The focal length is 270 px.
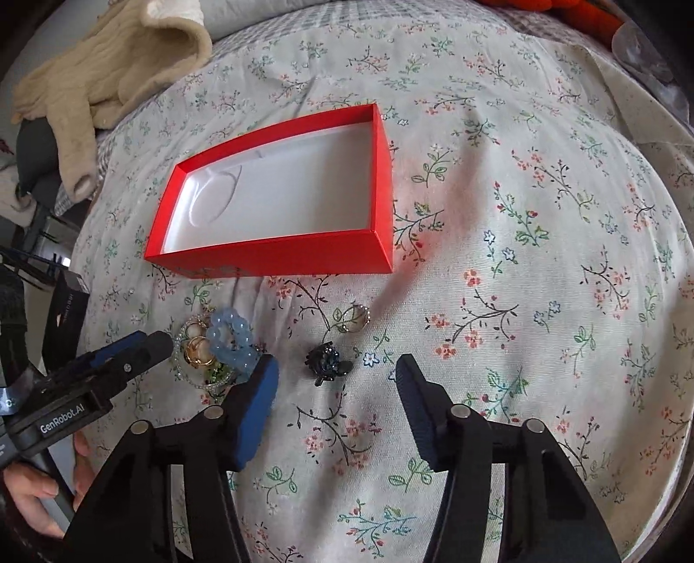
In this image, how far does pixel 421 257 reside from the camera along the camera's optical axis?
0.16m

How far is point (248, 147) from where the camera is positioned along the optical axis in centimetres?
17.2

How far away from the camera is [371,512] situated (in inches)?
4.69

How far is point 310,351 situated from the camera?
0.497ft

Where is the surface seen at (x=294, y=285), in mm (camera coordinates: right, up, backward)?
(-30, 5, -179)

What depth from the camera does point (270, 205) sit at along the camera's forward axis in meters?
0.16

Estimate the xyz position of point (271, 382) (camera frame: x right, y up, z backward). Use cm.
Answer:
(-2.9, -3.8, -10.5)

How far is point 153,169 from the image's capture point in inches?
11.81

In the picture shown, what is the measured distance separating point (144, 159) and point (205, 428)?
0.50 meters

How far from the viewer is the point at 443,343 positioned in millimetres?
142

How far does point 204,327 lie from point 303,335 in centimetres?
9.4

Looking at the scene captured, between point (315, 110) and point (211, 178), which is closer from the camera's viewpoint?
point (211, 178)

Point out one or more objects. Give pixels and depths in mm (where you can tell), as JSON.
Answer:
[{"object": "white liner", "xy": [278, 204], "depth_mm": 159}, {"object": "dark box", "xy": [65, 312]}, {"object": "beige knit garment", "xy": [113, 65]}, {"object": "small ring", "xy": [356, 318]}]

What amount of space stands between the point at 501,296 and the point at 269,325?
0.15m

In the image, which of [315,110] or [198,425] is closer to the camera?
[198,425]

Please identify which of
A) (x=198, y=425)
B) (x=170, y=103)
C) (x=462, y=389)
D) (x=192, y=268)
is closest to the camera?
(x=198, y=425)

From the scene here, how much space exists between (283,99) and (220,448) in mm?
369

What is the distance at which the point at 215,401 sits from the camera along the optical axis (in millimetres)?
175
